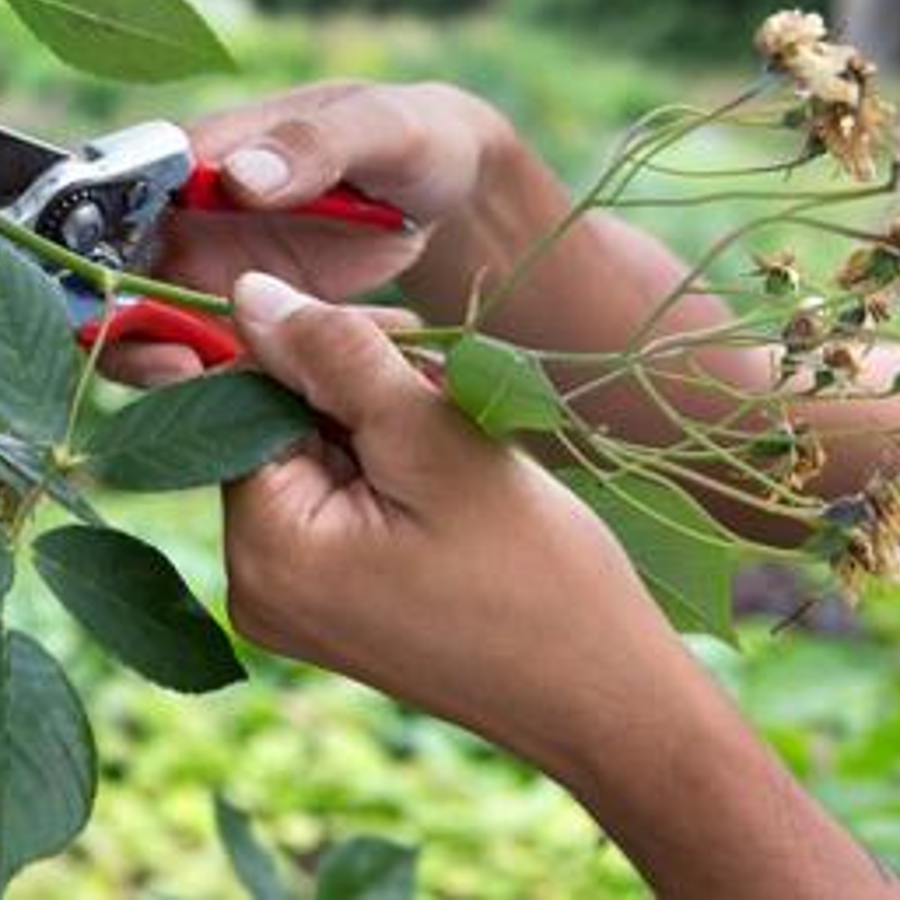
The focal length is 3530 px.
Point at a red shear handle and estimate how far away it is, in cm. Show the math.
Pixel: (316, 208)
Edges: (183, 187), (404, 215)
Size in the image = √((404 − 183)² + (215 − 187)²) = 223 px
Real size ≈ 8.6 cm
Distance from the camera = focal length × real size / size in the image = 3530 × 8.6 / 223 = 136.1 cm
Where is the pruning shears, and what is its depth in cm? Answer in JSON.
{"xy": [89, 208], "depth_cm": 123.3}
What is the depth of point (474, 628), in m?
1.047
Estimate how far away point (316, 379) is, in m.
1.014
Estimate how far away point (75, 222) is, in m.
1.229
